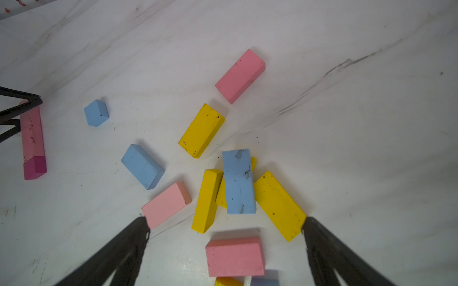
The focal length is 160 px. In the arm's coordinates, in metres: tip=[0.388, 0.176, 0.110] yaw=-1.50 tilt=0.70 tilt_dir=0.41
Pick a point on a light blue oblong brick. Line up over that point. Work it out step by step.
Light blue oblong brick: at (238, 180)
Spot straight below the gripper: (242, 205)
Gap right in the picture: about -0.003 m
Gap up in the picture: about 0.022 m
Picture right, in the arm's axes = (cos(yaw), sin(yaw)) = (cos(-1.50), sin(-1.50)) = (0.071, -0.997)
Picture up, in the arm's axes = (-sin(yaw), cos(yaw)) = (0.997, 0.071)
Move = gap right * picture right + gap up * picture up = -0.003 * (0.071, -0.997) + 0.022 * (0.997, 0.071) = (0.022, 0.005) m
Target = tip + move = (0.388, 0.176) + (0.022, 0.005) = (0.410, 0.181) m
Distance to move = sqrt(0.022^2 + 0.005^2) = 0.023 m
Lined up before the move (within 0.02 m)? 0.023 >= 0.02, so no
